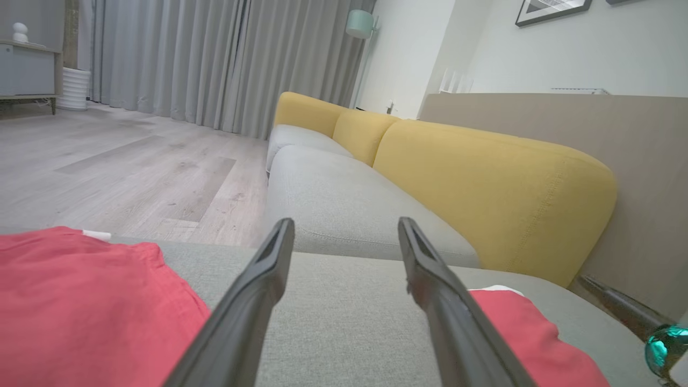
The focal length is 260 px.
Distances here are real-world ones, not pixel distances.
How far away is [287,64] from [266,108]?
0.581m

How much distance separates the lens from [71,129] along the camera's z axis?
1.752 metres

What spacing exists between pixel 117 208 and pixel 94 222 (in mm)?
133

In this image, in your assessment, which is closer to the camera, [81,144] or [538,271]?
[538,271]

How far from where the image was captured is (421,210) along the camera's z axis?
87.6 cm

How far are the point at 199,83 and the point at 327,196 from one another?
313.2 centimetres

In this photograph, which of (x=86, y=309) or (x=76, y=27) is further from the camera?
(x=76, y=27)

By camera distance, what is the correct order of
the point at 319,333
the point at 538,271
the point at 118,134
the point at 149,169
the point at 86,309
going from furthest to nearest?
the point at 118,134 > the point at 149,169 > the point at 538,271 > the point at 319,333 > the point at 86,309

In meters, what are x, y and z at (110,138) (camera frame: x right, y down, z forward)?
(-1.651, -0.477, 1.800)

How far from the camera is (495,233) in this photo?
74.6cm

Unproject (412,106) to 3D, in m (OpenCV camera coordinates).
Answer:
(0.503, -0.732, 1.926)

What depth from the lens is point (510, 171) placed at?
0.745 meters

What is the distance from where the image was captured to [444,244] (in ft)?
2.251

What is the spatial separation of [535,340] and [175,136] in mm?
2784

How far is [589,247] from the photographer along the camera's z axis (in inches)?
28.90

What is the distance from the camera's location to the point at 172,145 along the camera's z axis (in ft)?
6.695

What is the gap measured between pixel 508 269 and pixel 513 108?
0.794m

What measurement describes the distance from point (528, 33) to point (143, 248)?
1.948 metres

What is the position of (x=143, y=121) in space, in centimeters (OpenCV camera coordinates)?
(-196.8, -82.4, 251.8)

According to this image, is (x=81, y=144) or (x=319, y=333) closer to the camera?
(x=319, y=333)

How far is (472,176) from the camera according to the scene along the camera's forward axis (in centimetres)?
87.0

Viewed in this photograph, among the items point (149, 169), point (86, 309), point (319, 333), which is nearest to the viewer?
point (86, 309)

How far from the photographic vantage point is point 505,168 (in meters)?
0.764
